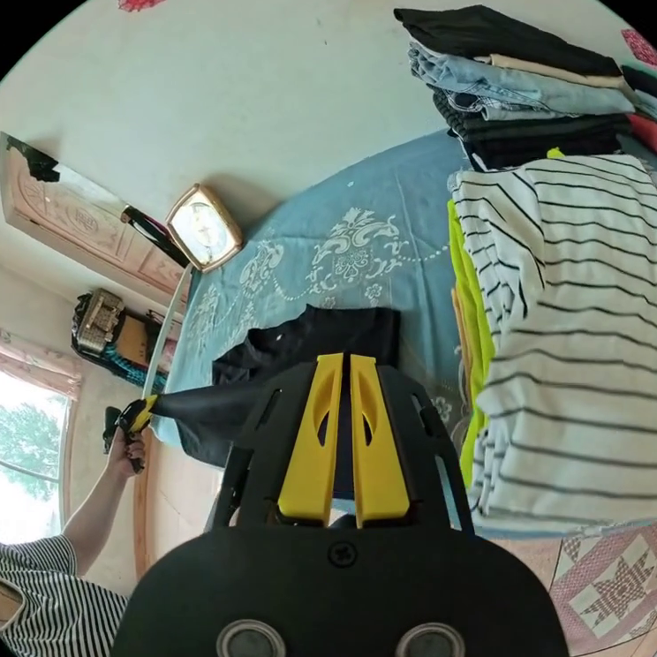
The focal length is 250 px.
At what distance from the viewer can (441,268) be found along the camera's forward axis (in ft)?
1.470

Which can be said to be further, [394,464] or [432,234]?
[432,234]

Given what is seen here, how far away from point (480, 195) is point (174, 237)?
1.439m

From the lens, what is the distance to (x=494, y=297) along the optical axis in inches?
8.09

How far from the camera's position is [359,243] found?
62.8cm

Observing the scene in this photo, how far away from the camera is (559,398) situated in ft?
0.407

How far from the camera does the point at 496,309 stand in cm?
20.1

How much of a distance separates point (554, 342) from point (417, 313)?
295 millimetres

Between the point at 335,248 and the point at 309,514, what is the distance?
681mm

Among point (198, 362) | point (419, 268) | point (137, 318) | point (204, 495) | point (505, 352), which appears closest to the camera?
point (505, 352)

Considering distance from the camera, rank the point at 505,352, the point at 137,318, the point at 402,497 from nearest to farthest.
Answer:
the point at 402,497, the point at 505,352, the point at 137,318

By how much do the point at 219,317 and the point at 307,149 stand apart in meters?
0.738

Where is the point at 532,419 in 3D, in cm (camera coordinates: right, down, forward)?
(14.1, 5.9, 12.7)

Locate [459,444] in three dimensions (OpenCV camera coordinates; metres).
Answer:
(0.185, 0.159, 0.293)

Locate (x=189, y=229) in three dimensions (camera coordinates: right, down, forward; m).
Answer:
(-0.718, -0.529, 1.143)

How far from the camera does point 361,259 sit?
0.597 meters

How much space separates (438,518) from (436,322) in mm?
396

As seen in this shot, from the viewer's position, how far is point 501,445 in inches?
5.59

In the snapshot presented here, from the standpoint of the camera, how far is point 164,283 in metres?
1.971

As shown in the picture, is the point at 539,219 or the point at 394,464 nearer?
the point at 394,464

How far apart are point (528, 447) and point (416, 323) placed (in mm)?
319

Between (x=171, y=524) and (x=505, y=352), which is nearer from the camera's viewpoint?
(x=505, y=352)

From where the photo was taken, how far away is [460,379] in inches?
13.42
